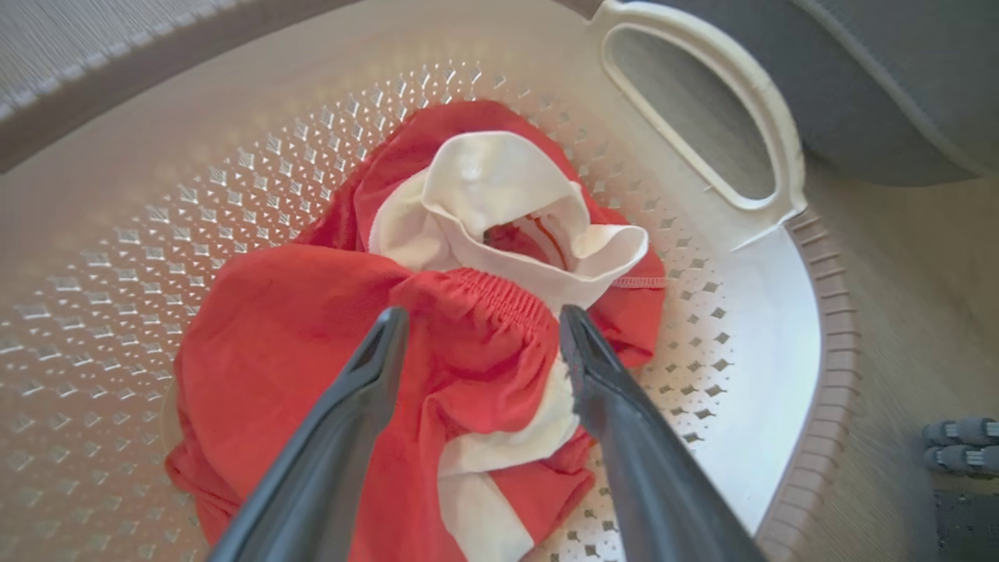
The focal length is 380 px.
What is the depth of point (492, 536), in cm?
14.2
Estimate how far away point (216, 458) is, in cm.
12.9
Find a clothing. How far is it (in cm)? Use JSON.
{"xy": [296, 344], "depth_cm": 14.4}
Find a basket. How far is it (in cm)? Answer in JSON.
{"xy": [118, 257], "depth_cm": 13.1}
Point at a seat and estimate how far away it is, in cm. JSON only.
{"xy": [897, 78], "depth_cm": 24.8}
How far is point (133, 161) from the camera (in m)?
0.12
